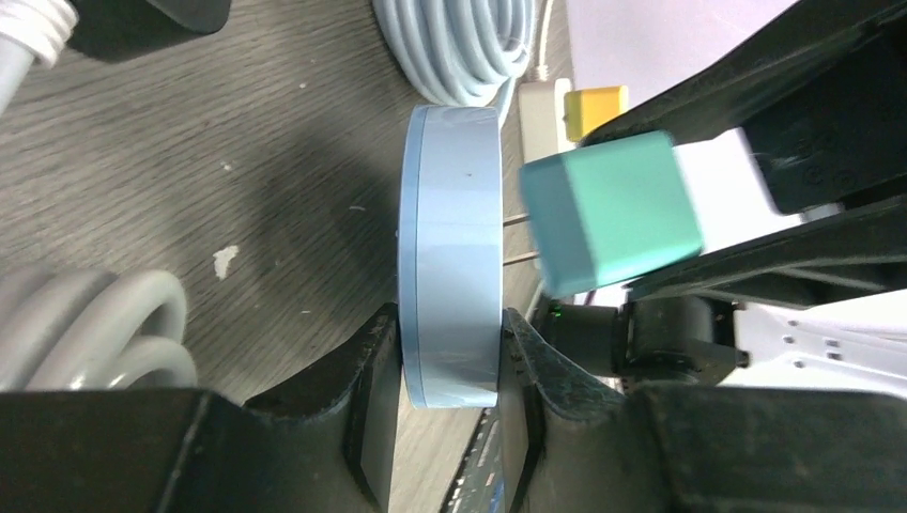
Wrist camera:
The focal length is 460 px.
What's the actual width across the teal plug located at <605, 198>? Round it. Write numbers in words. Four centimetres.
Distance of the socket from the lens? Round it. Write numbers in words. Thirty-six centimetres.
